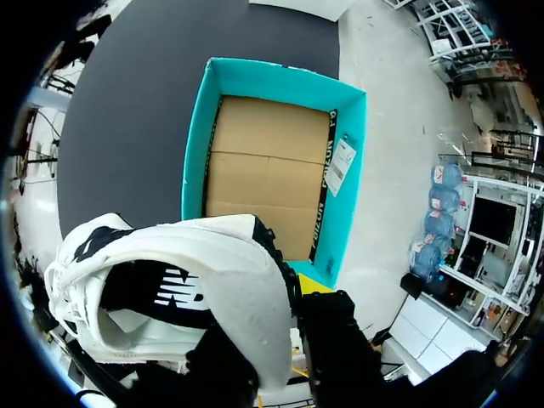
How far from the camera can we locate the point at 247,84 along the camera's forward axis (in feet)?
0.942

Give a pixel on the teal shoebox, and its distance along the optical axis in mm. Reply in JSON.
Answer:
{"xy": [268, 162], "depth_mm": 396}

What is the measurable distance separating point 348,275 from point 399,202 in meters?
0.862

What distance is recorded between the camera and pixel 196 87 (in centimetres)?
31.9

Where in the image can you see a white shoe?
(171, 281)

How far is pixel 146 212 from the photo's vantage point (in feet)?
1.151

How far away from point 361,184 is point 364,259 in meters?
0.712

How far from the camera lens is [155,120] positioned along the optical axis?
1.021 feet

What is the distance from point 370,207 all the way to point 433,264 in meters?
1.103

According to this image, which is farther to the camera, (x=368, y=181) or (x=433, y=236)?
(x=433, y=236)

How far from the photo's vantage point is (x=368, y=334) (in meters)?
1.897

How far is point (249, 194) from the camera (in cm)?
39.9

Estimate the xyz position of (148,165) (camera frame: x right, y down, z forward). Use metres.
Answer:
(-0.330, -0.106, 0.331)

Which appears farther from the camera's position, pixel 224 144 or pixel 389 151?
pixel 389 151

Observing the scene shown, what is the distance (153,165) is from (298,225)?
393 millimetres

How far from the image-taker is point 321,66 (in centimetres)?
37.3

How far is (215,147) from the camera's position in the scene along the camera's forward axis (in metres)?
0.362

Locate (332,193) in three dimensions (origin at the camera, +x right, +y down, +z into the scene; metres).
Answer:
(0.103, -0.034, 0.373)
